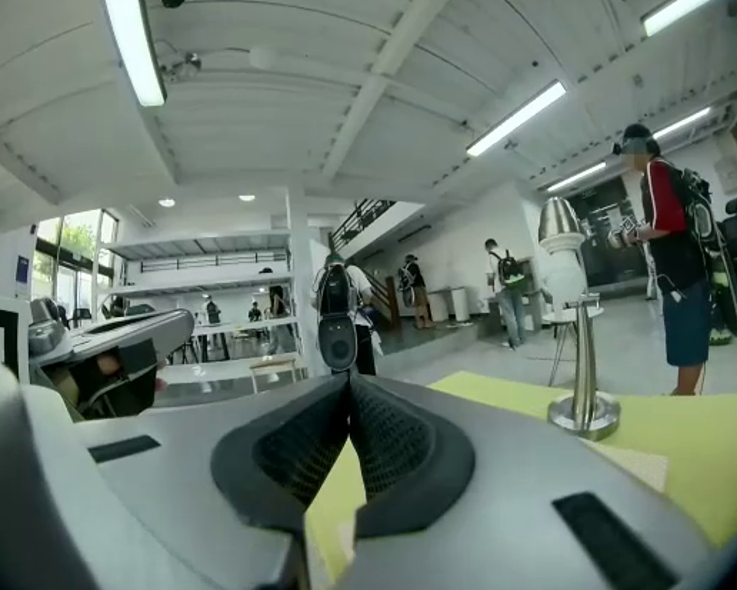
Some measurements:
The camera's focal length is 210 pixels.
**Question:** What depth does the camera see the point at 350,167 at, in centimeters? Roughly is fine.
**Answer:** 266 cm

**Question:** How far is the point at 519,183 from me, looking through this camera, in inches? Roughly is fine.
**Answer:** 134 in

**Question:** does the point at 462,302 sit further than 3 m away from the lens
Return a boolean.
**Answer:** true

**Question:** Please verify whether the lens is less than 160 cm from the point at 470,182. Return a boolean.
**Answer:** false

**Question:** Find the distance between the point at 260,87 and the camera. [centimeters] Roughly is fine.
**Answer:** 120 cm

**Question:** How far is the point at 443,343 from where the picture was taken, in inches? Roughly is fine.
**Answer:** 133 in

